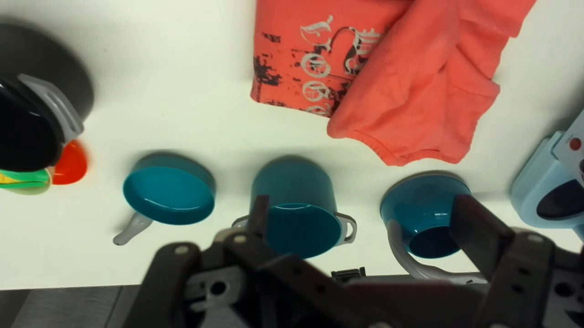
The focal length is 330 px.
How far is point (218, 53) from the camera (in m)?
0.33
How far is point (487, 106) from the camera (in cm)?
34.7
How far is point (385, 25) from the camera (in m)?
0.26
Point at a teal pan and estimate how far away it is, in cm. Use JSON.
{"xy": [169, 189], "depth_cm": 45.3}
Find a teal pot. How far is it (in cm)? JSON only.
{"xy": [294, 186], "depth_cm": 38.5}
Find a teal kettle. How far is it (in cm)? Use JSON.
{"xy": [419, 205], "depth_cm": 43.2}
